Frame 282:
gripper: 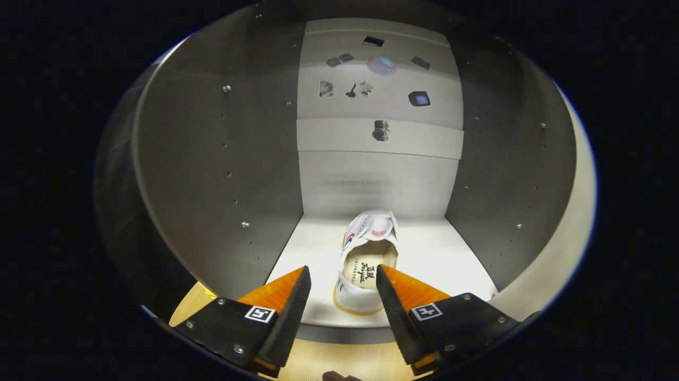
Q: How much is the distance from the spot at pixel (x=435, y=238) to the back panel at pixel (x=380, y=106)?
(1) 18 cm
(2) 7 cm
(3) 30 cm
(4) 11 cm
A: (3)
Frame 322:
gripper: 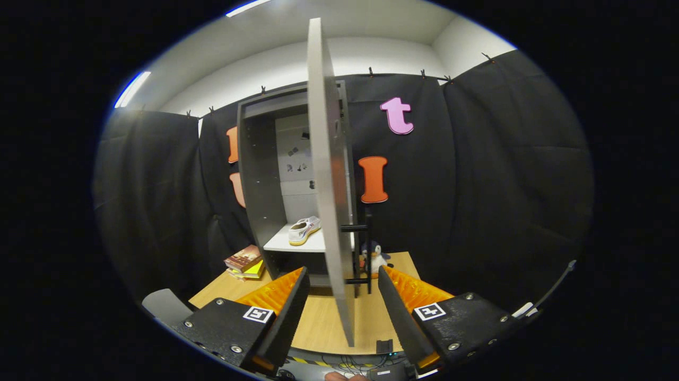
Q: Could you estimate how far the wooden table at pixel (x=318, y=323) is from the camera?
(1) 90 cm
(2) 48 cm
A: (2)
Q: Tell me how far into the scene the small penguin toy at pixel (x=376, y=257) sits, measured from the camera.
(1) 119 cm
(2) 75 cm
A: (2)
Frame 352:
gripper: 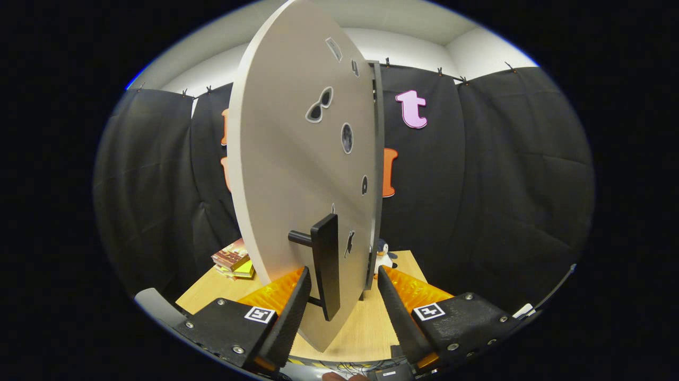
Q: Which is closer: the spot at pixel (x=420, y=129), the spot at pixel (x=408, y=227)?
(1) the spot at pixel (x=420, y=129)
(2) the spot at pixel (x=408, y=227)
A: (1)
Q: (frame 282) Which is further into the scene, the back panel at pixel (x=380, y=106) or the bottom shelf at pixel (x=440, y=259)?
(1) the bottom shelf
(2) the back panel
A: (2)
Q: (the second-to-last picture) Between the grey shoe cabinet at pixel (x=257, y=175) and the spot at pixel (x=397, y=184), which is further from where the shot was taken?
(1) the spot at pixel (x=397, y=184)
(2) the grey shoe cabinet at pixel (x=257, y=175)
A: (1)
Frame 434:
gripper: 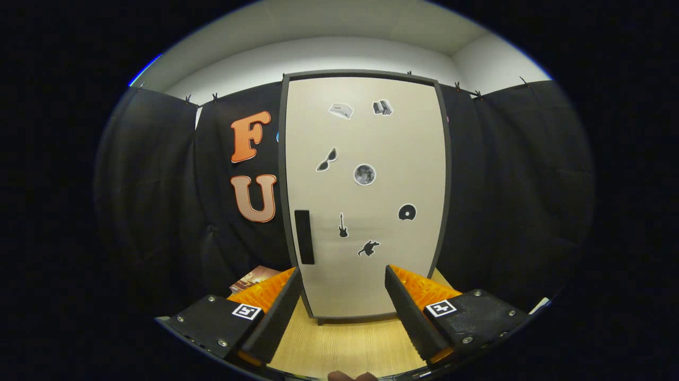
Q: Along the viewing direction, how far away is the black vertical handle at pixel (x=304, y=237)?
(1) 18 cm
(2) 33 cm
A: (2)
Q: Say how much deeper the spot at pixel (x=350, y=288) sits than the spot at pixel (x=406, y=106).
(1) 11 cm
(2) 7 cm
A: (2)
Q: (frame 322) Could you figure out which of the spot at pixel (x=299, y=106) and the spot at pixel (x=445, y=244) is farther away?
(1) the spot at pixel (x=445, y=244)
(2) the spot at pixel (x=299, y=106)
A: (1)
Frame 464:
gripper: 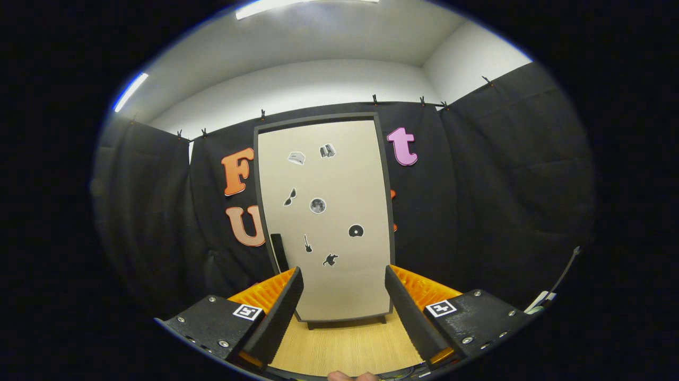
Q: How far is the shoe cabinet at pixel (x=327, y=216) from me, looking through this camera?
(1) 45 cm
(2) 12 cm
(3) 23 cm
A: (1)
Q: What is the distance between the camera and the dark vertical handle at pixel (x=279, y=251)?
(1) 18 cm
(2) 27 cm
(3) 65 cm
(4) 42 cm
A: (4)
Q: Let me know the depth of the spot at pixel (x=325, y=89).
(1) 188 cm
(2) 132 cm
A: (2)
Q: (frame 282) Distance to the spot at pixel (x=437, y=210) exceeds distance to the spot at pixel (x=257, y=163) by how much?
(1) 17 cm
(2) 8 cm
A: (1)
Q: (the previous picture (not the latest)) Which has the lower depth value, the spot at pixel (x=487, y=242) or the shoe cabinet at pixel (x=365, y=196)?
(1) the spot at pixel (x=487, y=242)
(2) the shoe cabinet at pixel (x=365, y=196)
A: (2)
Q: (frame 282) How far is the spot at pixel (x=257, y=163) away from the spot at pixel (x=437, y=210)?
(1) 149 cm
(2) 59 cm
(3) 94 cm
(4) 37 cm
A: (4)
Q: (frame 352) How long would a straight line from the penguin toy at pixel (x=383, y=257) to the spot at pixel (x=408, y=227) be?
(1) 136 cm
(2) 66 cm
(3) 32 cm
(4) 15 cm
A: (3)
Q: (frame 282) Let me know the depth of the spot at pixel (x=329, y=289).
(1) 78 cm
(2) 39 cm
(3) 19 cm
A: (3)
